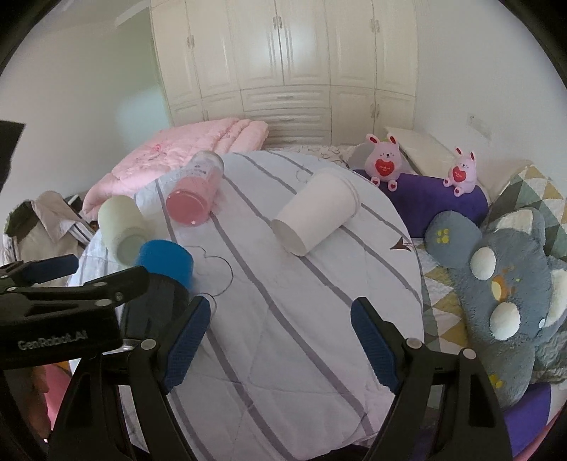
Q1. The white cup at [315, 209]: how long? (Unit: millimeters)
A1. 102

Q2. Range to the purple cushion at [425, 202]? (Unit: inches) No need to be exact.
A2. 22

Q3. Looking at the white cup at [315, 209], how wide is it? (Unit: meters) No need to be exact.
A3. 0.06

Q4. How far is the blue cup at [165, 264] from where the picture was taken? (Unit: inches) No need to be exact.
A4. 7

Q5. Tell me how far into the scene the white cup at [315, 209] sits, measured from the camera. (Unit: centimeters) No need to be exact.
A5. 22

